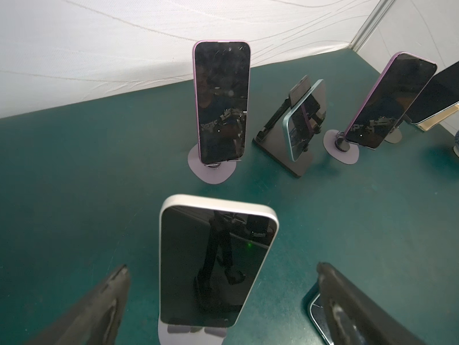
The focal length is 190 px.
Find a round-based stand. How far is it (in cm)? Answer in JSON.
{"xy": [213, 175], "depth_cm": 33.4}
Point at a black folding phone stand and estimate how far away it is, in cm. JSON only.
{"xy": [269, 140], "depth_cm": 39.0}
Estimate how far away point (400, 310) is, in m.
0.29
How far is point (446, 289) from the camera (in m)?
0.32
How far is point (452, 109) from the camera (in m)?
0.46
